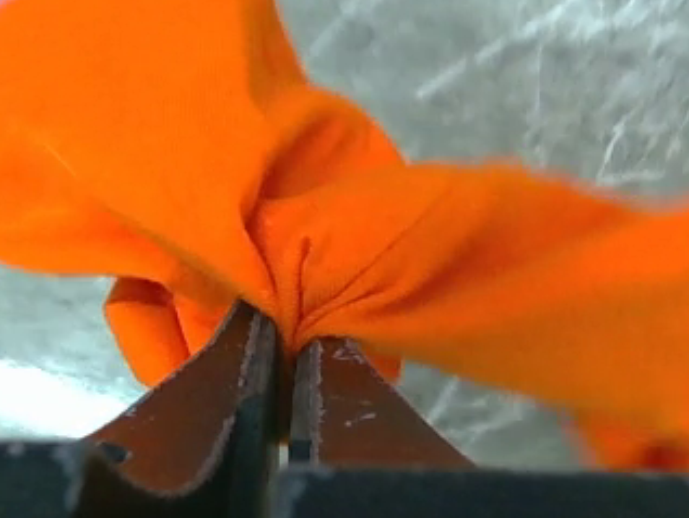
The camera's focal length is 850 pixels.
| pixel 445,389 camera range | 35.3 cm |
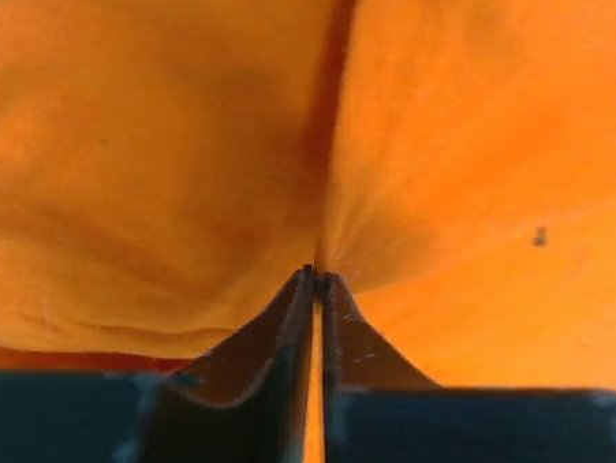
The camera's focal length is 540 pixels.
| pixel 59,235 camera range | 13.6 cm |
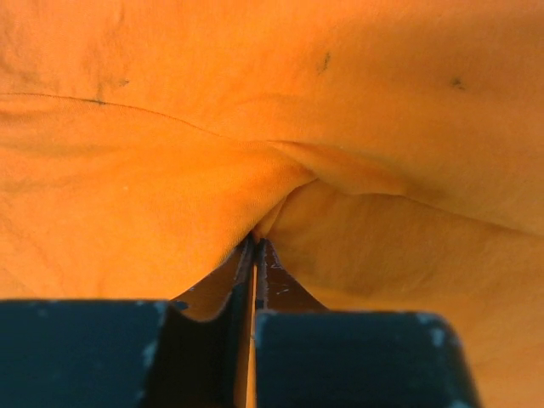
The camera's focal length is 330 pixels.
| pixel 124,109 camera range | 12.8 cm |
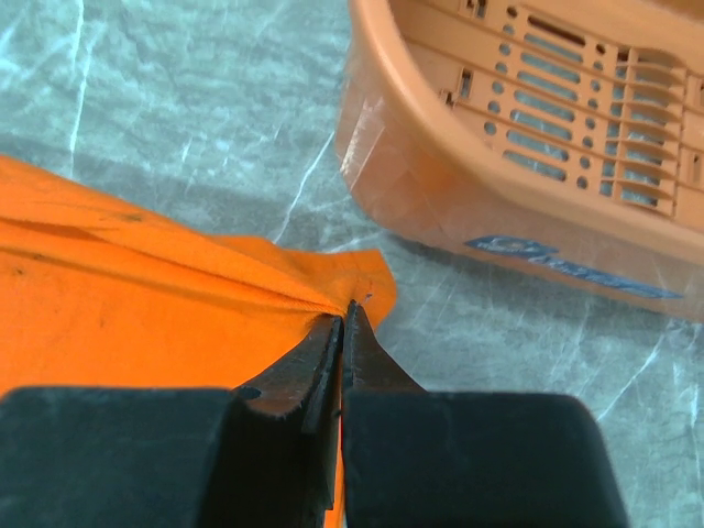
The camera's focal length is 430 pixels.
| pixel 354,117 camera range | 19.9 cm |
